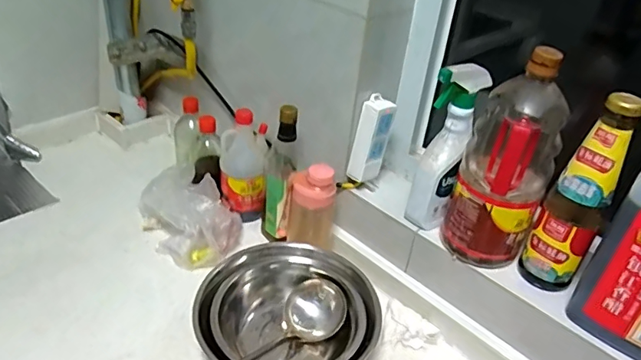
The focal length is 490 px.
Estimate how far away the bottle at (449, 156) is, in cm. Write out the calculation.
Endpoints: (474, 63), (414, 224)
Physical span ≈ 23.7 cm
Apparent span = √((474 − 414)² + (224 − 63)²) = 172 px
Distance = focal length × physical span / apparent span = 490 × 23.7 / 172 = 67.5 cm
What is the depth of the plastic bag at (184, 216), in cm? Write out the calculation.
Endpoints: (157, 175), (218, 262)
Physical span ≈ 18.0 cm
Apparent span = √((218 − 157)² + (262 − 175)²) = 106 px
Distance = focal length × physical span / apparent span = 490 × 18.0 / 106 = 83.2 cm
